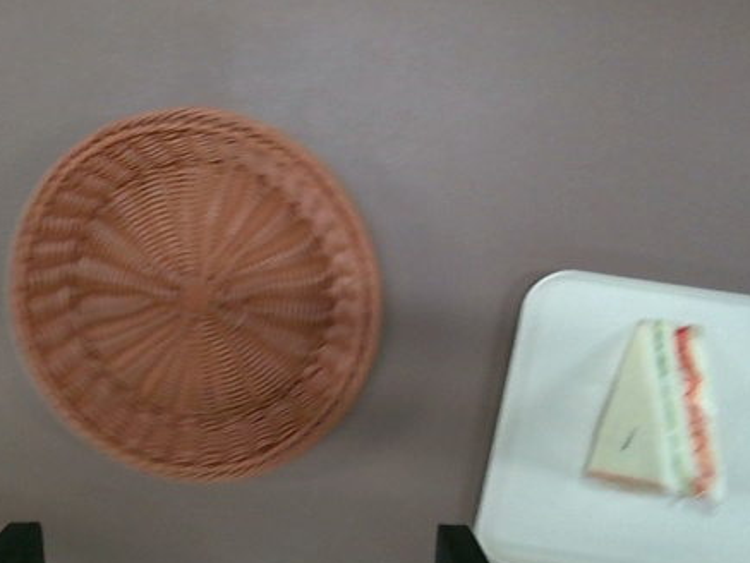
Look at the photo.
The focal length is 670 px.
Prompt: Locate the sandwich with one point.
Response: (659,412)

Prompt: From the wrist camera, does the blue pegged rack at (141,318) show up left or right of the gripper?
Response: Not found.

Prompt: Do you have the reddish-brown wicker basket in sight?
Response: Yes.

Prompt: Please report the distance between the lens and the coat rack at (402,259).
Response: Coat rack not found.

